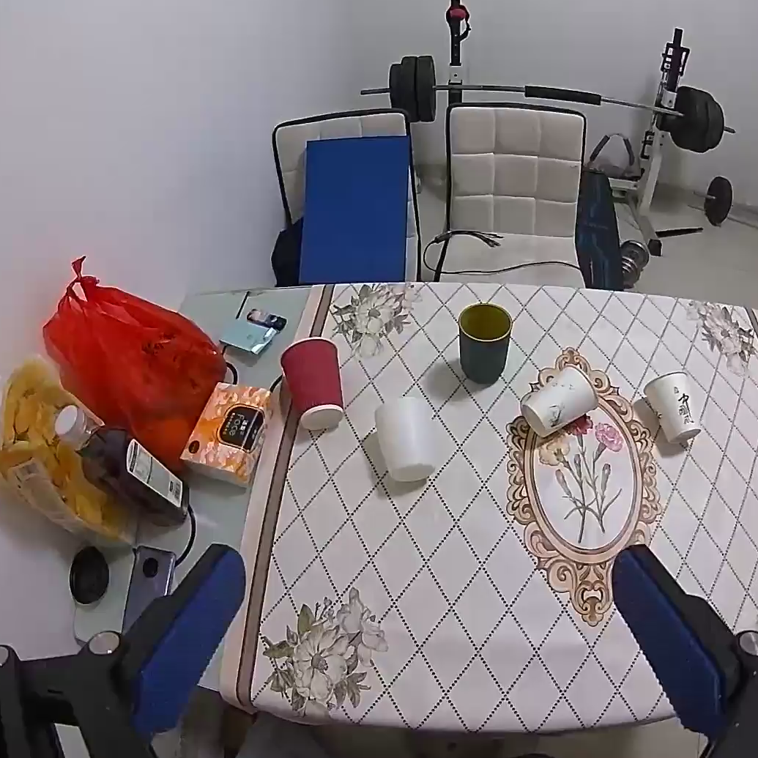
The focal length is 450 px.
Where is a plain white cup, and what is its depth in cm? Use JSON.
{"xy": [404, 422], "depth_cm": 57.5}
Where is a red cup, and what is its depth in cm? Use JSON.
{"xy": [310, 362], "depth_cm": 62.4}
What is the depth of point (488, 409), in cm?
64.8
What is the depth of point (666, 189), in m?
2.292
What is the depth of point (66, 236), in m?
0.471
